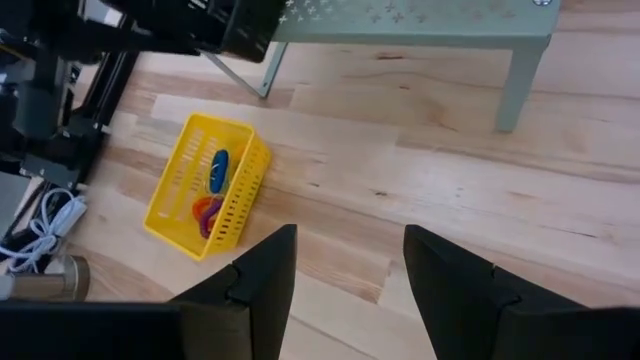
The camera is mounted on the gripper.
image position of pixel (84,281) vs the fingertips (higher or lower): lower
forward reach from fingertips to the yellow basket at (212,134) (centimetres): 32.1
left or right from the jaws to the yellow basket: left
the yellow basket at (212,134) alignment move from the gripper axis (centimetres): left 15.2, down 3.5
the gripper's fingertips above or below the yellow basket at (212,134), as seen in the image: below
